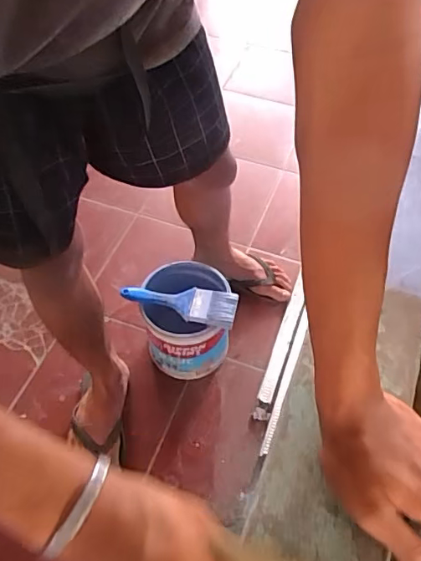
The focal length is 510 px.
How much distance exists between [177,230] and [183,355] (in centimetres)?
54.4

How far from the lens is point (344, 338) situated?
1.107ft

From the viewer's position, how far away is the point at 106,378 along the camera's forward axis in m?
1.00

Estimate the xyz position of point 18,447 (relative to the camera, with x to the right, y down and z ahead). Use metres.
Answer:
(-0.119, 0.104, 0.325)

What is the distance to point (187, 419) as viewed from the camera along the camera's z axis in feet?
3.54

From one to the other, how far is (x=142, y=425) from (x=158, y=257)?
504 mm

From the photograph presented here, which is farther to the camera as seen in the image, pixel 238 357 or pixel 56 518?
pixel 238 357

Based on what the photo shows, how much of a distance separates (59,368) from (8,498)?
0.86 m

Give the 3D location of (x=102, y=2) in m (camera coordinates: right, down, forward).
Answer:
(-0.063, -0.162, 0.292)

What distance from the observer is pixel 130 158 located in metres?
0.65

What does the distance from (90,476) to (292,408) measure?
0.532 feet

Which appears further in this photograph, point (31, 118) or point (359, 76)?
point (31, 118)

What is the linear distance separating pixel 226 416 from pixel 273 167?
909 mm

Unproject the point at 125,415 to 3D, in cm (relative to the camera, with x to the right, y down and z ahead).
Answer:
(-17.8, 28.4, 109.5)

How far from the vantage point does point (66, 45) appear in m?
0.34

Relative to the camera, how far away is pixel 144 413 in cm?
109.7

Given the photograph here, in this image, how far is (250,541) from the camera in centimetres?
35.2

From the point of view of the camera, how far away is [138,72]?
1.635ft

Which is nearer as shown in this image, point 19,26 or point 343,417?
point 19,26

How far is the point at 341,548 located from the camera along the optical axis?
13.75 inches

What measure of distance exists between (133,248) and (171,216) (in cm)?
17.3

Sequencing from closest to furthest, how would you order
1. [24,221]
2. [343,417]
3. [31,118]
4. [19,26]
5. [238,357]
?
[19,26]
[343,417]
[31,118]
[24,221]
[238,357]

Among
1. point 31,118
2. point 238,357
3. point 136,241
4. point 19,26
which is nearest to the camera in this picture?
point 19,26
